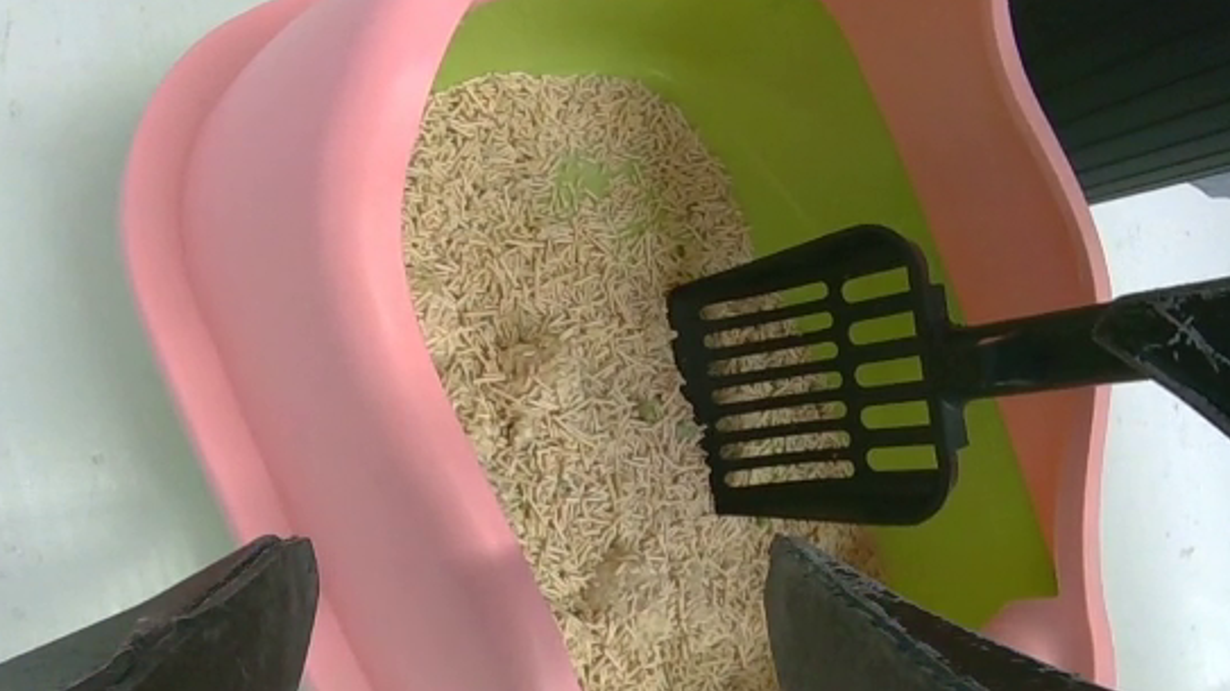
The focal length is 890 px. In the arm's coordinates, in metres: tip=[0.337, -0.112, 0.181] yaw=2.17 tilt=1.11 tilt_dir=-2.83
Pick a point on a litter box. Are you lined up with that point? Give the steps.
Litter box: pixel (827, 30)
Spot straight below the gripper: (481, 556)
Offset right in the picture ≈ 0.155 m
Offset up in the picture ≈ 0.187 m
Picture right, in the arm's axes = (cos(yaw), sin(yaw)) = (cos(2.17), sin(2.17)) = (-0.564, 0.826)
Picture up, in the arm's axes = (-sin(yaw), cos(yaw)) = (-0.826, -0.564)
Move = offset right × picture right + offset up × picture up = 0.155 × (-0.564, 0.826) + 0.187 × (-0.826, -0.564) = (-0.242, 0.023) m
Target = tip + move = (0.337, -0.112) + (-0.242, 0.023) = (0.095, -0.089) m
Distance to move = √((-0.242)² + 0.023²) = 0.243 m
Lined up (within 0.02 m)? 0.243 ≥ 0.02, so no
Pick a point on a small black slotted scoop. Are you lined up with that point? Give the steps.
Small black slotted scoop: pixel (832, 370)
Spot straight below the gripper: (481, 556)
Offset right in the picture ≈ 0.165 m
Offset up in the picture ≈ 0.069 m
Picture right, in the arm's axes = (cos(yaw), sin(yaw)) = (cos(2.17), sin(2.17)) = (-0.564, 0.826)
Picture up, in the arm's axes = (-sin(yaw), cos(yaw)) = (-0.826, -0.564)
Move = offset right × picture right + offset up × picture up = 0.165 × (-0.564, 0.826) + 0.069 × (-0.826, -0.564) = (-0.150, 0.097) m
Target = tip + move = (0.337, -0.112) + (-0.150, 0.097) = (0.187, -0.015) m
Distance to move = √((-0.150)² + 0.097²) = 0.179 m
Lined up (within 0.02 m)? 0.179 ≥ 0.02, so no
